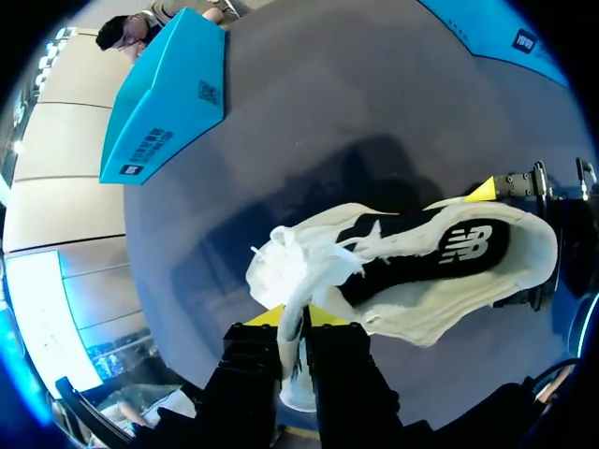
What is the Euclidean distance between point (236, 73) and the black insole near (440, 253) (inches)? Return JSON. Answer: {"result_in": 15.6}
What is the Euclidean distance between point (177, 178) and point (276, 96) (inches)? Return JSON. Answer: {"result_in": 9.8}
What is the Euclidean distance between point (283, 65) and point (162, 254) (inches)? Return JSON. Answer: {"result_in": 17.9}
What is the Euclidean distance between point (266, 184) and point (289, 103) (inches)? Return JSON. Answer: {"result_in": 4.6}
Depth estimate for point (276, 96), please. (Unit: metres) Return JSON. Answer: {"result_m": 0.231}
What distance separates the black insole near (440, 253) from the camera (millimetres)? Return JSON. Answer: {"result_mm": 142}
